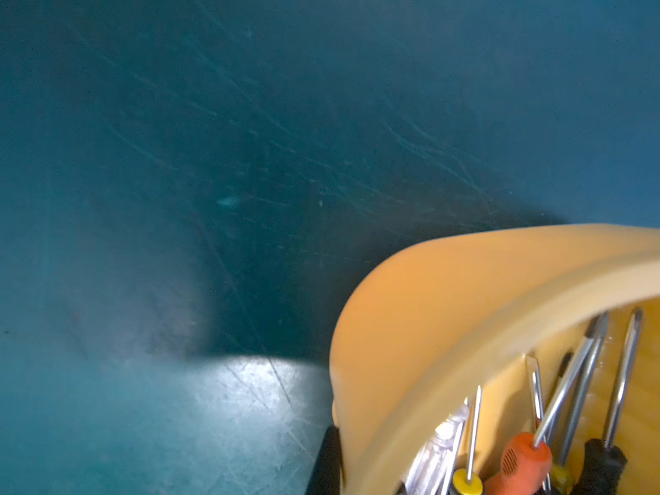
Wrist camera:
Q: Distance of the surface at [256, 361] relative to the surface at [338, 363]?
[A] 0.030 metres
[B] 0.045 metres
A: A
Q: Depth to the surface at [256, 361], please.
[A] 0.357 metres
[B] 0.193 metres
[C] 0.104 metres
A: C
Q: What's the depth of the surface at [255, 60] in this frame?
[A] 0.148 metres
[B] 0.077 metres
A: B
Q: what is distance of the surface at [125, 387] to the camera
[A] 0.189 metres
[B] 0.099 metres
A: B
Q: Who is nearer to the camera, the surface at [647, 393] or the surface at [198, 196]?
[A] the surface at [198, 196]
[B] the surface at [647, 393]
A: A
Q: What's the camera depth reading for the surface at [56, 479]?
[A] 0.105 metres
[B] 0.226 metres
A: A
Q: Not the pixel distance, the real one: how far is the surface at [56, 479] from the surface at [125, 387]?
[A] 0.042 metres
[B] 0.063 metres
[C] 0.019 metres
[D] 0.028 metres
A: A
